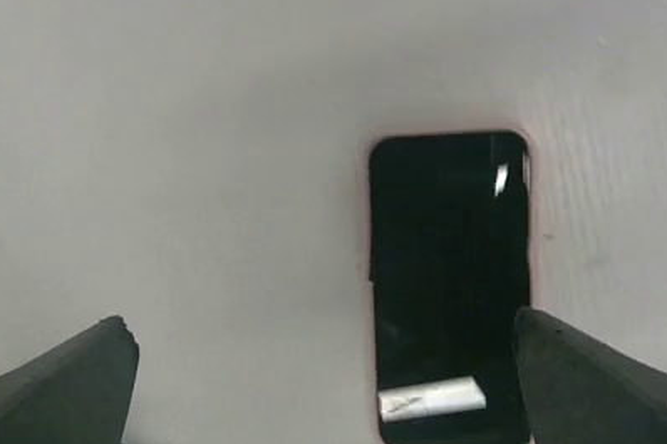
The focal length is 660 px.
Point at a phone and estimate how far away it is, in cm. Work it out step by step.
Pixel: (449, 195)
Edge pixels: (372, 294), (529, 291)
Apparent span = √((529 − 372)² + (294 − 291)²) = 157 px
Physical span ≈ 6.9 cm
Depth = focal length × physical span / apparent span = 660 × 6.9 / 157 = 29.0 cm
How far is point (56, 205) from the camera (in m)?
0.330
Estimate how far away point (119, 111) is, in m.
0.317
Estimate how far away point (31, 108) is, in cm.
32.5
